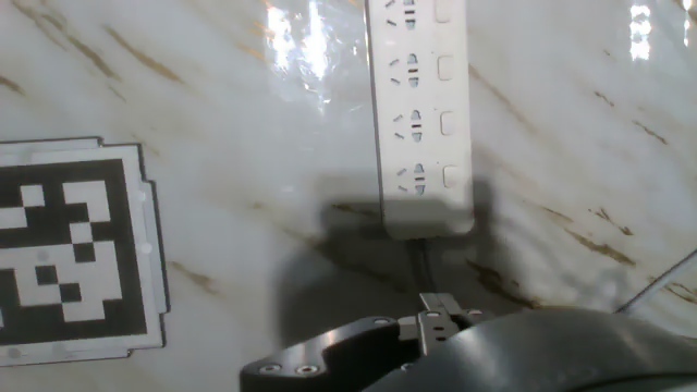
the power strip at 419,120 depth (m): 0.388
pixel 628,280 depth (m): 0.449
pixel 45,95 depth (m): 0.394
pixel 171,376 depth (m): 0.435
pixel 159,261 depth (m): 0.418
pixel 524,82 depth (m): 0.417
